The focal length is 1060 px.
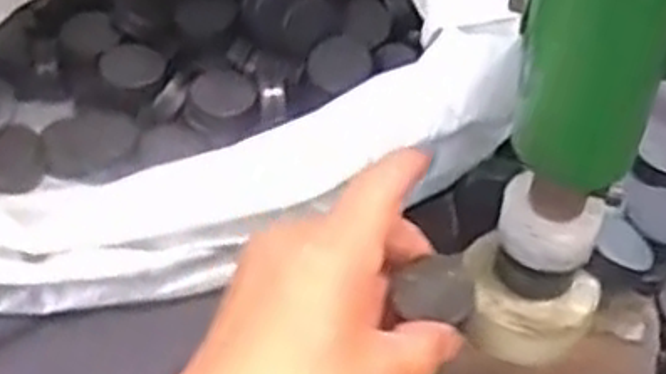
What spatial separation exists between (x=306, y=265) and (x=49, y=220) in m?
0.18

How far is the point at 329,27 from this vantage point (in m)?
0.55

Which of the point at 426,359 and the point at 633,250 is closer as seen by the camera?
the point at 426,359

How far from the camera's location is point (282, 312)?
353mm

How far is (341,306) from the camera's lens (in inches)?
13.93

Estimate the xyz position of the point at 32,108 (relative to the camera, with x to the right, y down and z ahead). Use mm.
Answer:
(-158, -41, 551)

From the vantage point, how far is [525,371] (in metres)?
0.44

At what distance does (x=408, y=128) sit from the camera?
1.498 ft

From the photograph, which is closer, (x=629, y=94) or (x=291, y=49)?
(x=629, y=94)

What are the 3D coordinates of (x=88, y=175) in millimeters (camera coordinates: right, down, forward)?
(-122, -6, 524)

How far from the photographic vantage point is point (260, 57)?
549 millimetres

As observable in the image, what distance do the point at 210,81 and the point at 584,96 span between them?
23.0 centimetres

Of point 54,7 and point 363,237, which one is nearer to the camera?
point 363,237

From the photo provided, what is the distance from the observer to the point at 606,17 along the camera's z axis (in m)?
0.33

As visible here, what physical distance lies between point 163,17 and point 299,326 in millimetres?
258

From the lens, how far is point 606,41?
33.9cm

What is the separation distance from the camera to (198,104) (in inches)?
20.73

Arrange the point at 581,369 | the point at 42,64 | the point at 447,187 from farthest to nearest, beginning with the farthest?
the point at 42,64 → the point at 447,187 → the point at 581,369

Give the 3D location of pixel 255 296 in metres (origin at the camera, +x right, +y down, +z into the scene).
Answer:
(-0.026, 0.037, 0.361)

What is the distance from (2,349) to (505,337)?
218mm

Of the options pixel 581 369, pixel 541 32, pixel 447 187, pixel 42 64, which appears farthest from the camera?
pixel 42 64

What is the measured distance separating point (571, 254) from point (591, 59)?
0.300 ft

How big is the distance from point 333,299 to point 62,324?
174mm
